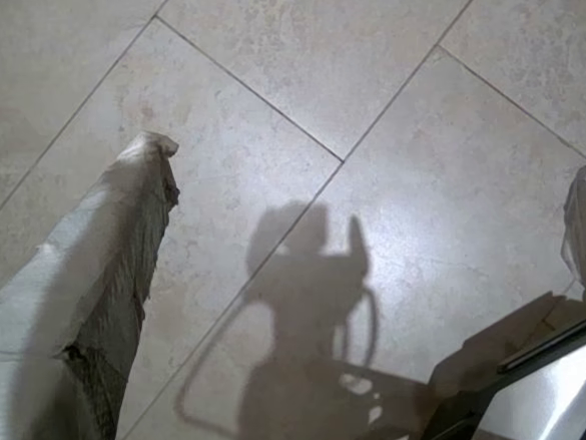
Depth to the spot at x=198, y=383, please. Give it in cm.
88 cm
Give me the depth of the spot at x=227, y=27. Give it in cm.
90 cm
Let me know the depth of the spot at x=367, y=9. Give it in cm.
88 cm
Could you estimate how far the spot at x=415, y=427 is from the camera, in cm?
84 cm
how far the spot at x=41, y=105 from the spot at x=227, y=27
Give it in cm.
28 cm
